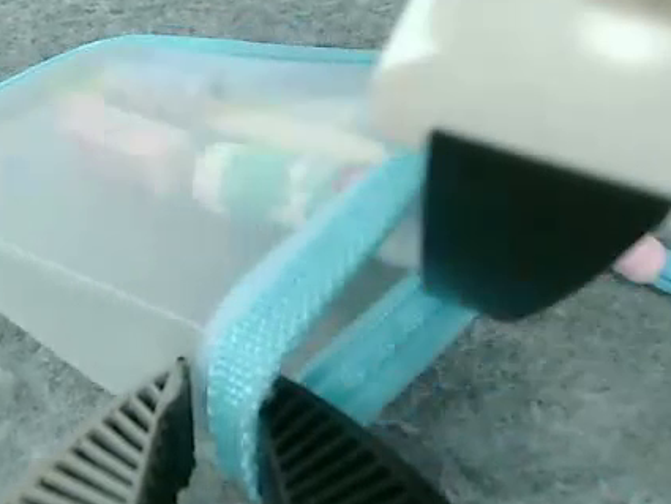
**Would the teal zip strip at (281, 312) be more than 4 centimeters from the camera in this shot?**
Yes.

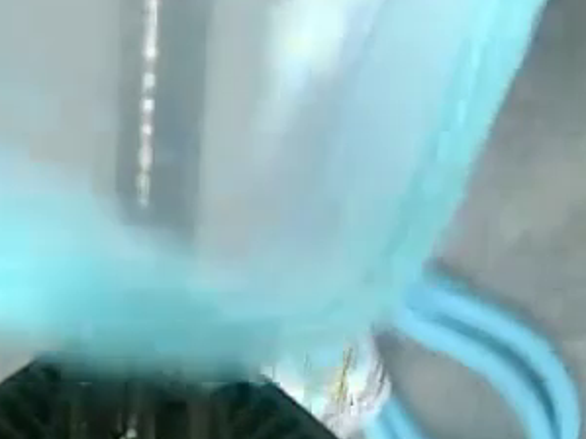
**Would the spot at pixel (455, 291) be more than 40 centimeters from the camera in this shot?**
No.

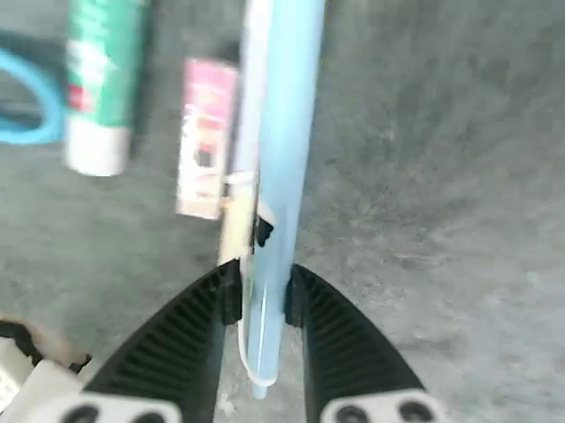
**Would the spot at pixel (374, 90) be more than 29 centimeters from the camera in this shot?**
No.

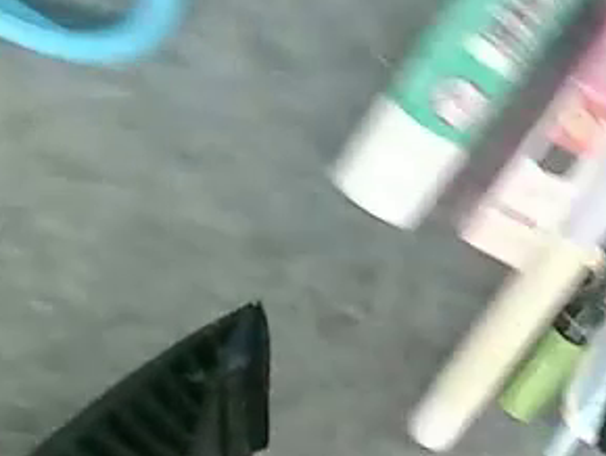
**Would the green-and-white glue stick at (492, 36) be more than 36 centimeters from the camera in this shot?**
No.

